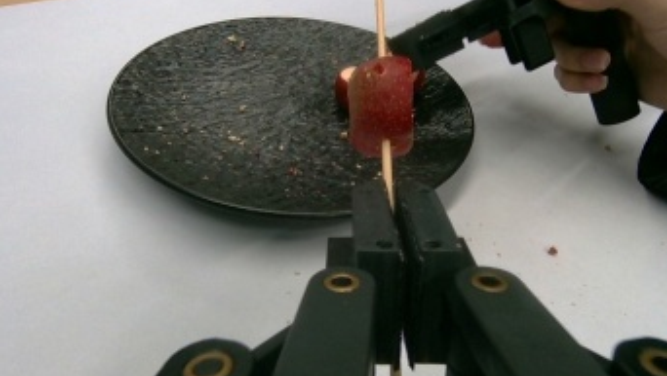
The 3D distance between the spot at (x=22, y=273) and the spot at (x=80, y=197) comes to 4.4 cm.
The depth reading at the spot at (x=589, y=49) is 23.7 cm.
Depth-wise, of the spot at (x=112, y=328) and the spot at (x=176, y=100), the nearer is the spot at (x=112, y=328).
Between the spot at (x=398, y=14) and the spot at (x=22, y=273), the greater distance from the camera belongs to the spot at (x=398, y=14).
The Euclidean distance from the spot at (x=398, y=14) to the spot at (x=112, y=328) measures 37.7 cm.
